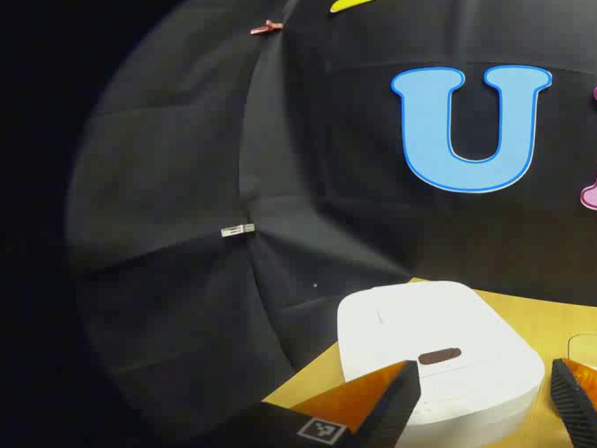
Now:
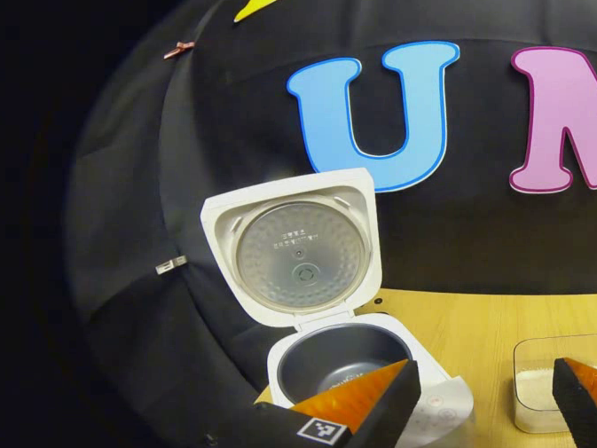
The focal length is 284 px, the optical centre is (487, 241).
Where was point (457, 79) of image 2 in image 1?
[546, 102]
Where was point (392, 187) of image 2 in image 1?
[478, 189]
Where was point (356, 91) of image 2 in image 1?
[456, 100]
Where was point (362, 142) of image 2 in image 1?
[457, 145]
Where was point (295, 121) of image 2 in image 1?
[396, 118]
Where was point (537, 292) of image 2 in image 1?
[584, 302]
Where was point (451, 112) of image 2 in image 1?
[540, 131]
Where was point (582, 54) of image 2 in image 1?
out of view
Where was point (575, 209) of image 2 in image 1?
out of view
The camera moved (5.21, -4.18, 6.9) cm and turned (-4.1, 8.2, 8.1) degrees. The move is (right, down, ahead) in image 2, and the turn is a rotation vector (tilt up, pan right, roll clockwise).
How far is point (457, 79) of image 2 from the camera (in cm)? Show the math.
In image 1: (546, 102)
Lens distortion: too large to triangulate
Estimated depth: about 40.0 cm
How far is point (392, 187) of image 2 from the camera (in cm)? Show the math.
In image 1: (478, 189)
Lens distortion: too large to triangulate
Estimated depth: about 51.0 cm
